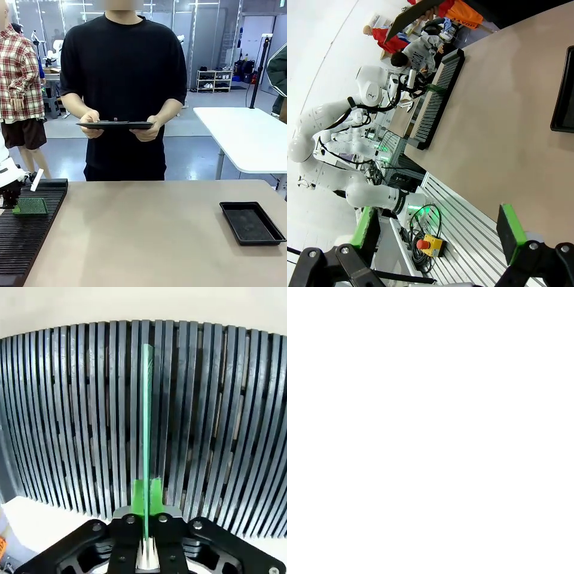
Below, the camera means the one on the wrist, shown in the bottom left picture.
**What depth does the camera see the black slotted rack at [245, 437] at (centimeters)? Tell me briefly.**
Maybe 14.7 centimetres.

**Estimate how far from the lens the point at [177, 473] is. Measure in centimeters. Tell me briefly.**
About 16.8 centimetres.

**What's the range from the camera to the point at [267, 531] (centimeters)? Tell me briefly.**
16.8 centimetres.

**I need the actual distance from the black slotted rack at [245, 437] to the point at [72, 461], not the on-screen one. Measure in centimeters. Tell me briefly.**
Roughly 14.6 centimetres in a straight line.

**Now find how far the point at [205, 359] is from the point at [177, 473]. Measure in centimeters. Answer in a sentence.**
It's about 8.9 centimetres.

